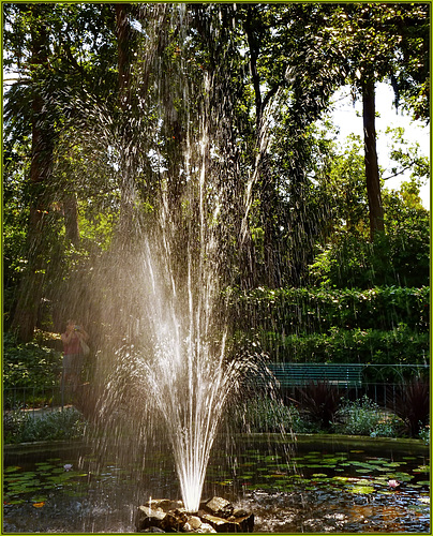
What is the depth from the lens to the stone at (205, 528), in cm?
444.5
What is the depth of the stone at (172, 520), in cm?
446.9
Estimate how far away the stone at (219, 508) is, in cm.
473.8
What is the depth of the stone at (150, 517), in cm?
451.6
